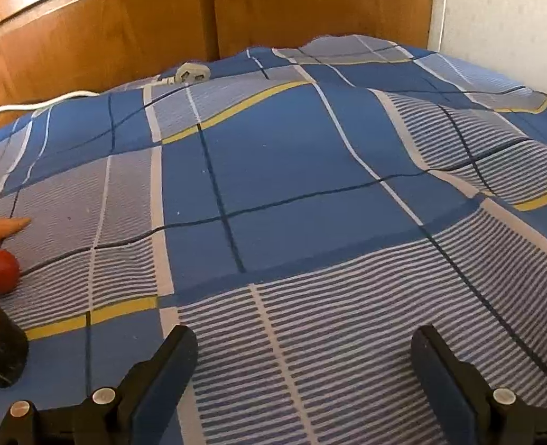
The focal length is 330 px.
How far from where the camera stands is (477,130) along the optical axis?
19.2 centimetres

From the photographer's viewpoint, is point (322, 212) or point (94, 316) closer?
point (94, 316)

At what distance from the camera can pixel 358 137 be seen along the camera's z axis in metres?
0.221

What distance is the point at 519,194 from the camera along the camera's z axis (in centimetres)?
17.5

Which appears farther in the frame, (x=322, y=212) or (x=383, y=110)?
(x=383, y=110)

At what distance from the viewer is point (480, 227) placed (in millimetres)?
147

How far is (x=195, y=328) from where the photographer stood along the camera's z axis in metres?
0.125

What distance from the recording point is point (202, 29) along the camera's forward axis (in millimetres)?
399

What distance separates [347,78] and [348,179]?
0.647ft

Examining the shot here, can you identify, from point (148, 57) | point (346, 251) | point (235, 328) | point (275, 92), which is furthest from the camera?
point (148, 57)

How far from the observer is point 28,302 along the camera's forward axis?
0.138m

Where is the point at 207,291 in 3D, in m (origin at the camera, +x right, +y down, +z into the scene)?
(-0.029, 0.030, 0.139)

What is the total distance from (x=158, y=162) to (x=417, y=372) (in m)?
0.209

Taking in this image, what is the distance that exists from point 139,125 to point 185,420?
242 millimetres

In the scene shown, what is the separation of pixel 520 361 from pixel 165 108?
29.7 centimetres

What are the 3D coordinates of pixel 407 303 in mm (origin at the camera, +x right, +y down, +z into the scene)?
(57, 34, 127)

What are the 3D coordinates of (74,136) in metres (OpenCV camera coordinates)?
(-0.203, -0.088, 0.277)

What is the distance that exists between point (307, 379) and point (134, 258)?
0.105 meters

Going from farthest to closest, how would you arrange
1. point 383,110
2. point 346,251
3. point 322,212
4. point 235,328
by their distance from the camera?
point 383,110
point 322,212
point 346,251
point 235,328

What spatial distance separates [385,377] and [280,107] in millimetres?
196

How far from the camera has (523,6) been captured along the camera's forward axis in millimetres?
280

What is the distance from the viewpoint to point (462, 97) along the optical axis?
30.8 cm

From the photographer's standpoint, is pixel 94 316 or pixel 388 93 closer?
pixel 94 316
